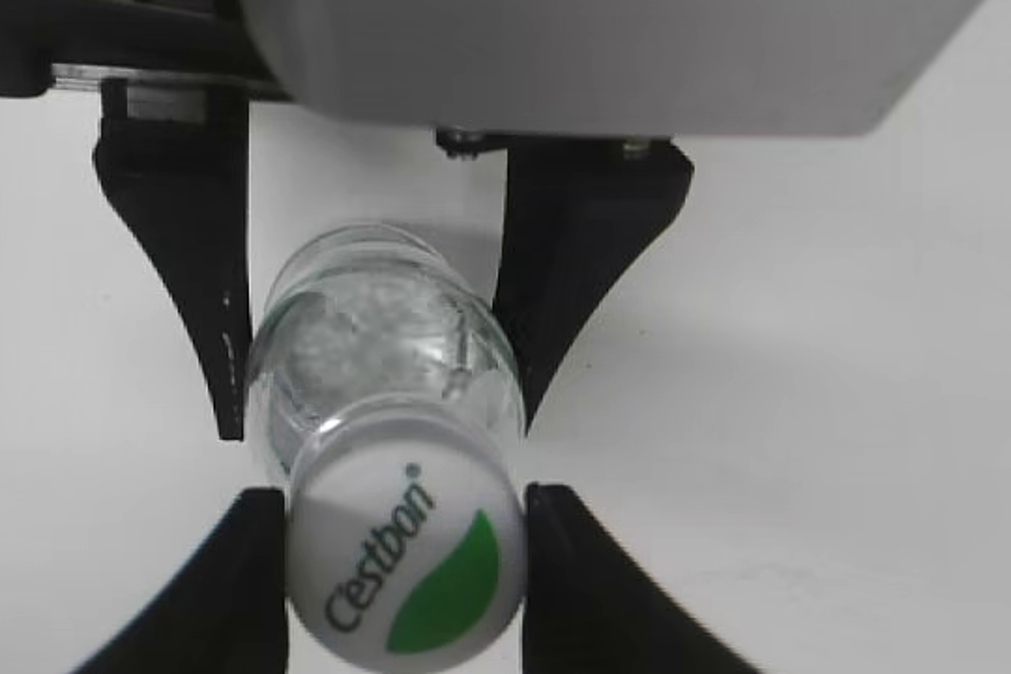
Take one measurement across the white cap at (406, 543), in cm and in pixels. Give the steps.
True span: about 3.4 cm
Endpoints: (406, 403), (406, 673)
Span in pixels = 673 - 403 = 270 px
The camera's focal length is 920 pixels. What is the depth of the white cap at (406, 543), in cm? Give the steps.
Distance = focal length * true span / span in pixels = 920 * 3.4 / 270 = 11.6 cm
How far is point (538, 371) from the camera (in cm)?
18.9
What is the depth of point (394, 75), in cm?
8.4
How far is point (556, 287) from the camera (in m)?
0.172
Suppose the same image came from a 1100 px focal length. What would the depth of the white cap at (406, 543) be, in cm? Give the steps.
Distance = focal length * true span / span in pixels = 1100 * 3.4 / 270 = 13.9 cm
